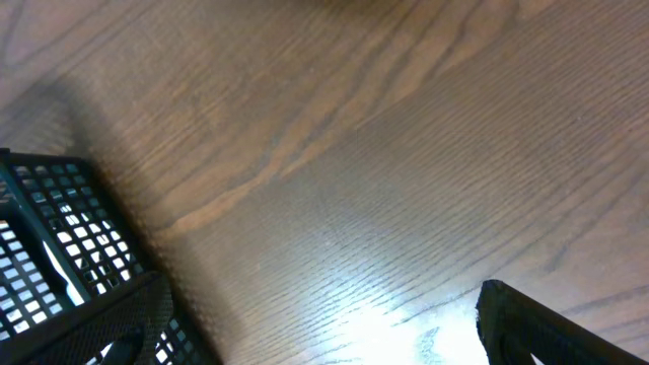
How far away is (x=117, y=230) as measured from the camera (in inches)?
11.85

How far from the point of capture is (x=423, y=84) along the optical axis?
0.258 meters

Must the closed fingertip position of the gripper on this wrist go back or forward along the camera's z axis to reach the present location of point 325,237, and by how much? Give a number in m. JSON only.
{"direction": "forward", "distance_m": 0.194}

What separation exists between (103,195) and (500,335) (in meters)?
0.341

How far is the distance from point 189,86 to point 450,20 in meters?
0.224

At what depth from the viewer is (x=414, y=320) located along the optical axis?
0.285 metres

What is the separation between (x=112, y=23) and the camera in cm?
29.6

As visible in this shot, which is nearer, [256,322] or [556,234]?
[556,234]

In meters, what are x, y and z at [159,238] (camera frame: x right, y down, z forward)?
(-0.157, 0.056, 0.317)

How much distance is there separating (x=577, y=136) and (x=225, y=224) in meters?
0.296

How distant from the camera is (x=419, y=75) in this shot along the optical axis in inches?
10.16

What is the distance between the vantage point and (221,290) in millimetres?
313

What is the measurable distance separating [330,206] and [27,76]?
32.1 cm

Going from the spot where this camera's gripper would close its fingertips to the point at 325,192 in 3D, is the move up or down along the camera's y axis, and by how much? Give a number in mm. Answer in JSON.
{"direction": "up", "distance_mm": 25}

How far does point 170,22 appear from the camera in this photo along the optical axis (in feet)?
0.942

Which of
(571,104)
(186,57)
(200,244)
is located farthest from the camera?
(200,244)

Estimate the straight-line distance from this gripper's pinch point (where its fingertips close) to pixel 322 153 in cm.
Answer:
19.3

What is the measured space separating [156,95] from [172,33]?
56mm

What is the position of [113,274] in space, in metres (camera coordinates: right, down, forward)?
(-0.173, 0.077, 0.270)

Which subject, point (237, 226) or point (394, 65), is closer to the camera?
point (394, 65)

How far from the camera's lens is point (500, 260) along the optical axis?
0.266 meters

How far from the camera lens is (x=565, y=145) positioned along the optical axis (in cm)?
24.6

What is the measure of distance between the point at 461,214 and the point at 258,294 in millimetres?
195

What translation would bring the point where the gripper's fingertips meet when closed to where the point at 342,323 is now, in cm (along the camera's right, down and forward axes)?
(1.9, 9.4, 20.2)

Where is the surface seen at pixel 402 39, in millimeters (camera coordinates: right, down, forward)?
(63, -111, 257)

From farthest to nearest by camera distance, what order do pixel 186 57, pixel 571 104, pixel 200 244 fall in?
pixel 200 244, pixel 186 57, pixel 571 104

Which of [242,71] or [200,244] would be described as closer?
[242,71]
